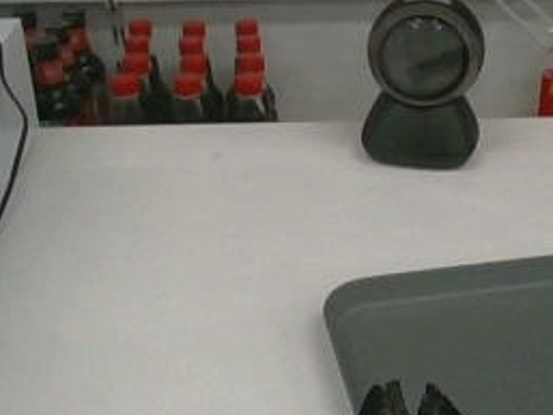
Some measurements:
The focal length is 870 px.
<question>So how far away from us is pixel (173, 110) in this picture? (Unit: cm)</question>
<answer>96.3 cm.</answer>
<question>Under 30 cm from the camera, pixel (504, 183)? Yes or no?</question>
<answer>No.</answer>
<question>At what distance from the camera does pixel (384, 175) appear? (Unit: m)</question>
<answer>0.685 m.</answer>
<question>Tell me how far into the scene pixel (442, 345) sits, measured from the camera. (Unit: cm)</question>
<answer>49.3 cm.</answer>
